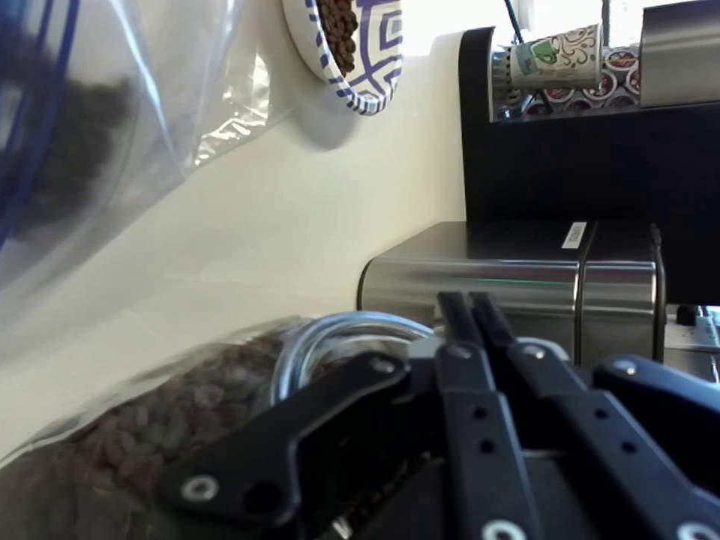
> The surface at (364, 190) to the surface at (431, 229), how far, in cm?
Just about 14.5 cm.
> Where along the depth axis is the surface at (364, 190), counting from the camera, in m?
The camera is 0.452 m from the surface at (364, 190).
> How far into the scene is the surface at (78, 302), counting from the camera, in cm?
I'd estimate 22.1 cm.
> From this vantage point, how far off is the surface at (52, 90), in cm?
Estimated at 11.9 cm.
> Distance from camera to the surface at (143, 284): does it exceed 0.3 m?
no
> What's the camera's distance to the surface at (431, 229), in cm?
It's roughly 57.5 cm from the lens.
